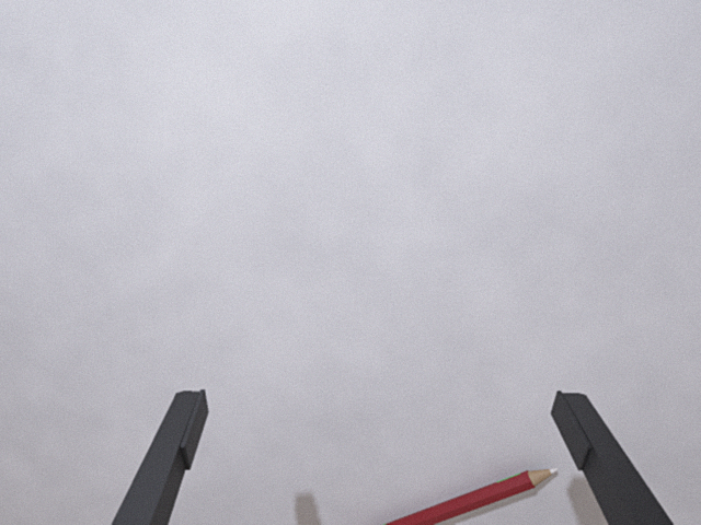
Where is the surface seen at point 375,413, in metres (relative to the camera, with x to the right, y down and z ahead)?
(0.011, 0.069, 0.223)

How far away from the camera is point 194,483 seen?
25.1 cm

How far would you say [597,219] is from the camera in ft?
0.59

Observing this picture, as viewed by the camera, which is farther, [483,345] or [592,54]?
[483,345]

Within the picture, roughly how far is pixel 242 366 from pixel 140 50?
136 millimetres

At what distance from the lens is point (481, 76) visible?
0.557 feet

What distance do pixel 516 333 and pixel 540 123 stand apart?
8.3cm

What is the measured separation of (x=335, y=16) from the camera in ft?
0.56

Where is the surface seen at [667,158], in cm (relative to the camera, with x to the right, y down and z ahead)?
(11.1, -3.7, 17.1)

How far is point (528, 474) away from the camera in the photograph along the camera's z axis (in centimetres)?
21.8

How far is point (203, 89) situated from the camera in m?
0.18

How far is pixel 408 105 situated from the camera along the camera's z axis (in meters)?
0.18

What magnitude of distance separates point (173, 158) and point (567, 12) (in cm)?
15.0

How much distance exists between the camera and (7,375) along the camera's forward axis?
0.24 meters

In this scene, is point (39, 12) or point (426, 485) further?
point (426, 485)

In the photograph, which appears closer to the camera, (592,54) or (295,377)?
(592,54)

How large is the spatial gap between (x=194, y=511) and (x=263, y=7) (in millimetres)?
242
